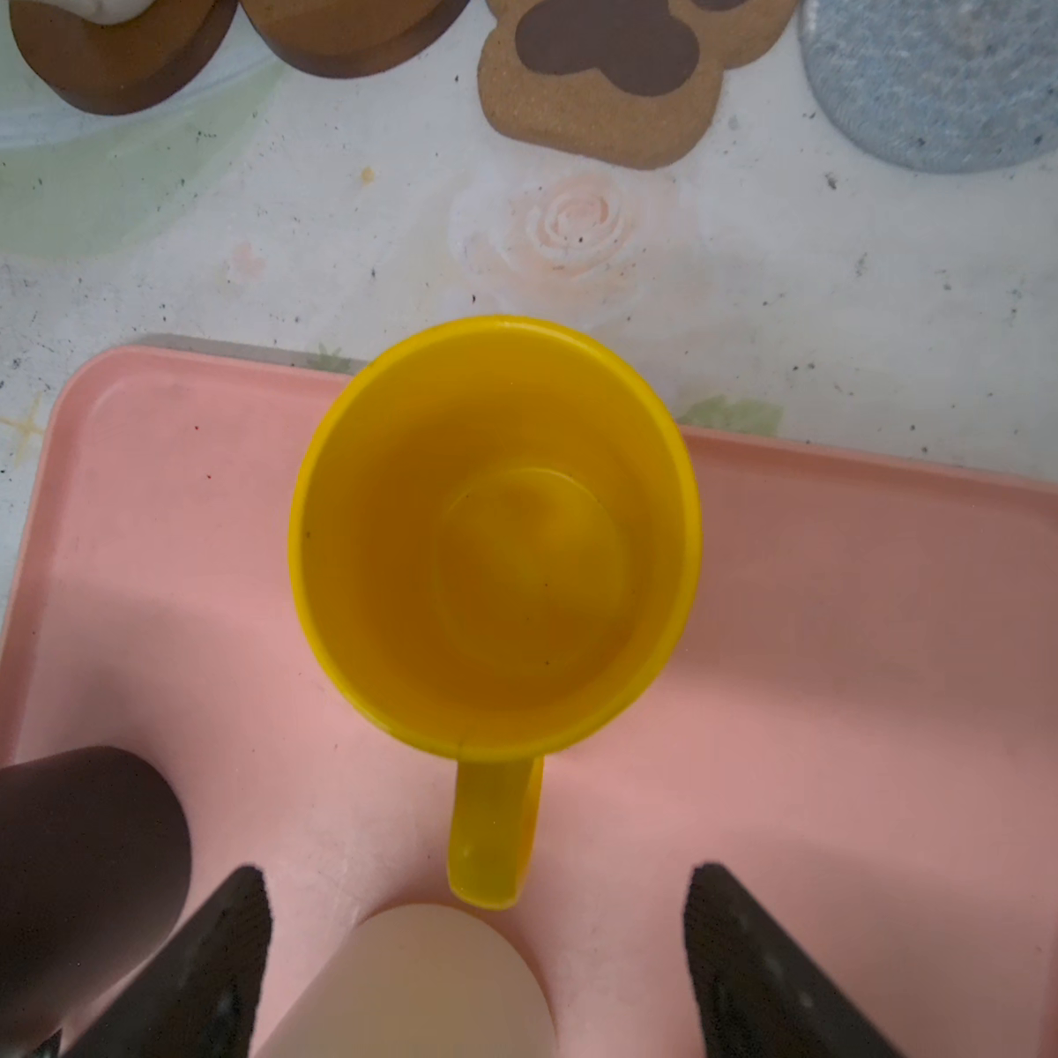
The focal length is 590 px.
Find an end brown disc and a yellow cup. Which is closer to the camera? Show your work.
End brown disc: pixel (120, 68), depth ≈ 25.4 cm
Yellow cup: pixel (496, 519), depth ≈ 21.1 cm
Comparison: 21.1 < 25.4
Closer to the camera: yellow cup
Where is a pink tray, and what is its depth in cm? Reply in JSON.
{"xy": [884, 740], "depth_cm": 18.6}
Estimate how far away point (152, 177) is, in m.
0.258
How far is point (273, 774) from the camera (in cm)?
22.2
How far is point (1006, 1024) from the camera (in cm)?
17.3
